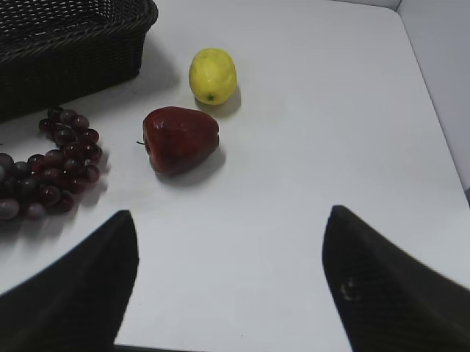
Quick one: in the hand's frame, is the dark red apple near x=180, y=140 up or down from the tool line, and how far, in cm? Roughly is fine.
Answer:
Down by 6 centimeters
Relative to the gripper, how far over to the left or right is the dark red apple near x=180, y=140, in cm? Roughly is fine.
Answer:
Left by 5 centimeters
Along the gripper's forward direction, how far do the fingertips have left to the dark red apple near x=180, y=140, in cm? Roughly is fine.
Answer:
24 centimeters
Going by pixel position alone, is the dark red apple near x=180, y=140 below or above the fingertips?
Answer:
Above
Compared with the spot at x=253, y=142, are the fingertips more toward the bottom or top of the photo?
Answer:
Bottom
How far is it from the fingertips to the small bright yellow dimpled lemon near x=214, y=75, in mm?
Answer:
332 millimeters
